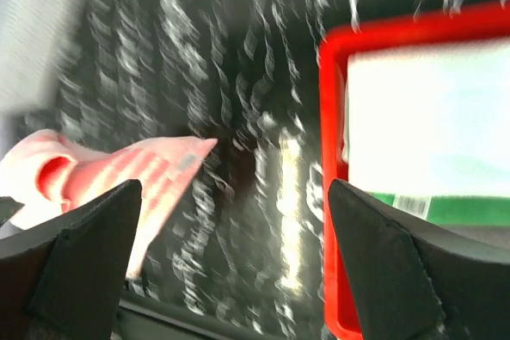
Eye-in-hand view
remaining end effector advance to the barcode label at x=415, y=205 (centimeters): 7.4
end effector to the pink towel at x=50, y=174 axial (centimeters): 10.4
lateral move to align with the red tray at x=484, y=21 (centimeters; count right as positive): 18.5
